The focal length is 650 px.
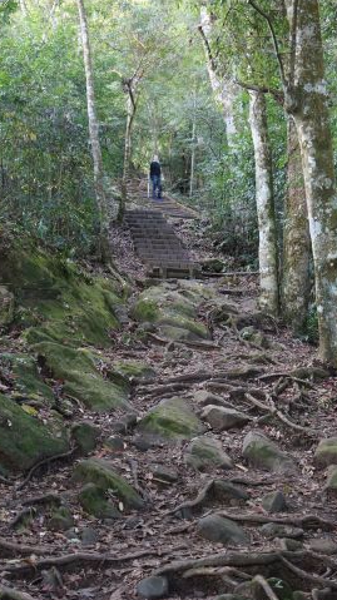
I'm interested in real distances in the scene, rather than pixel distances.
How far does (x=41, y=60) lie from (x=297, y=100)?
7.13 metres

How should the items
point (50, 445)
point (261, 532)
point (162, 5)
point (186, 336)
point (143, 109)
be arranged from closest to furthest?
point (261, 532) → point (50, 445) → point (186, 336) → point (162, 5) → point (143, 109)

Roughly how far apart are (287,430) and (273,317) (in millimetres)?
5877

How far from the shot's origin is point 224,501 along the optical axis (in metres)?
5.92

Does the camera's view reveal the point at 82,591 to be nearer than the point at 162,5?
Yes

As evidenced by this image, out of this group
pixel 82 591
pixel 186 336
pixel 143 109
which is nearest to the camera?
pixel 82 591

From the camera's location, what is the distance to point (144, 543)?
5019 mm

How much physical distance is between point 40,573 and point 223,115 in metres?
21.9

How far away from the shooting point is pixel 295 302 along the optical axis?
13.4 metres

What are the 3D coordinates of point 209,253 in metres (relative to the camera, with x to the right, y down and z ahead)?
(1.27, -1.43, 20.26)

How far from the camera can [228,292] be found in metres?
16.0

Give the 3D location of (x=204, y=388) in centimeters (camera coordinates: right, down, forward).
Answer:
(49, 121, 890)

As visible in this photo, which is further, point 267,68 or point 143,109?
point 143,109

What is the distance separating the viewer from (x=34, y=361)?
7586 mm

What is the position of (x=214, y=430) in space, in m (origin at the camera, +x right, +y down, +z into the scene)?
(0.55, 1.54, 7.70)

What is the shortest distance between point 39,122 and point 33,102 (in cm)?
39

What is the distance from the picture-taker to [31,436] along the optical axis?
19.8 ft

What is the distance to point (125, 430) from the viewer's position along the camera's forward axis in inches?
283

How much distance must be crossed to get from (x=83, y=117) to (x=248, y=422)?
1104 centimetres

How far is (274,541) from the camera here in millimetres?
4953

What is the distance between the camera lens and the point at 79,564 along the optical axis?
4.54 m

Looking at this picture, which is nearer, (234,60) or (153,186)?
(234,60)

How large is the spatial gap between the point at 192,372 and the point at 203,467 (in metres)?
2.87
